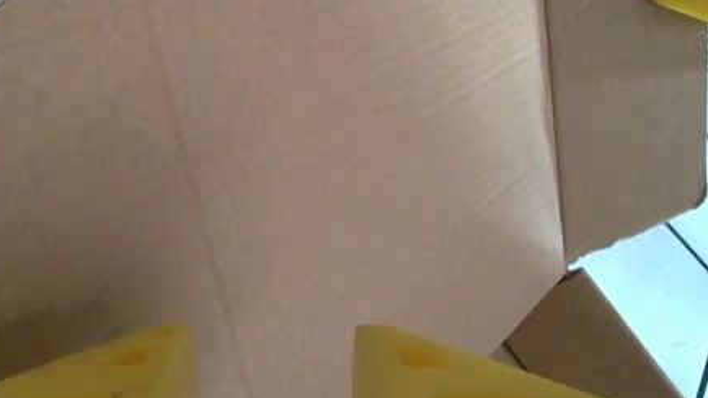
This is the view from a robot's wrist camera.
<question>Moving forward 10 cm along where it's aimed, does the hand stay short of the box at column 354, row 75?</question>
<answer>no</answer>
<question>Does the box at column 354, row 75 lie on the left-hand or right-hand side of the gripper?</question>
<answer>right</answer>
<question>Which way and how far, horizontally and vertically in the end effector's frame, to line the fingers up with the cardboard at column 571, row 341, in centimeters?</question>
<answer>right 12 cm and down 11 cm</answer>
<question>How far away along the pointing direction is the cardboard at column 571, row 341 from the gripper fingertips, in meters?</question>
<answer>0.11 m</answer>
